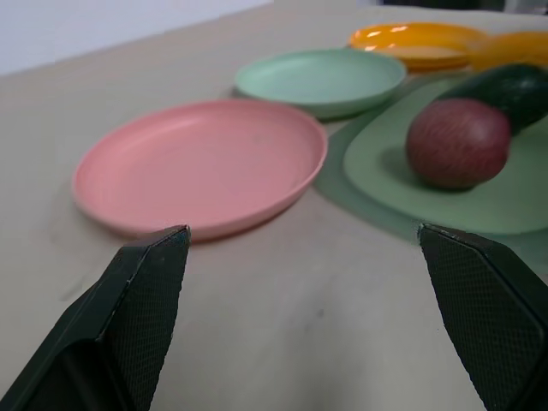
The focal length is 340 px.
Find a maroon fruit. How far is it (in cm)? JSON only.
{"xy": [457, 145], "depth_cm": 20.2}
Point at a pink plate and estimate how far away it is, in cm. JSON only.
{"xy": [216, 167], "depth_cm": 27.5}
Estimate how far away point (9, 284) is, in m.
0.19
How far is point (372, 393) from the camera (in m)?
0.13
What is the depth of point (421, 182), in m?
0.23
